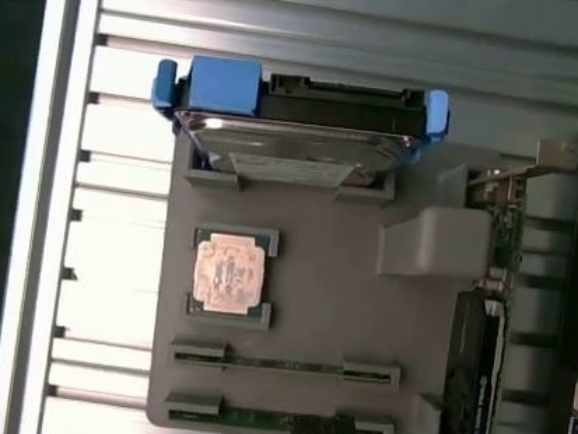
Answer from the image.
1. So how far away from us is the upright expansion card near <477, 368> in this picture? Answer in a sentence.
The upright expansion card near <477, 368> lies at roughly 28.8 centimetres from the camera.
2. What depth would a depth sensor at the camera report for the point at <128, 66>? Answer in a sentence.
The estimated depth of the point at <128, 66> from the camera is 38.1 centimetres.
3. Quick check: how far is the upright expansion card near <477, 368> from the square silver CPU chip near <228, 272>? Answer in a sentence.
A straight line from the upright expansion card near <477, 368> to the square silver CPU chip near <228, 272> would be 15.8 centimetres long.
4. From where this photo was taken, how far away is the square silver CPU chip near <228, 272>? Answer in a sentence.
The camera sees the square silver CPU chip near <228, 272> at a depth of 34.7 centimetres.
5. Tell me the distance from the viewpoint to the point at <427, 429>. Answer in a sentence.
Seen from the camera, the point at <427, 429> lies at a depth of 32.9 centimetres.
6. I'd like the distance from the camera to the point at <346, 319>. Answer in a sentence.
Looking through the camera, the point at <346, 319> is about 35.9 centimetres away.
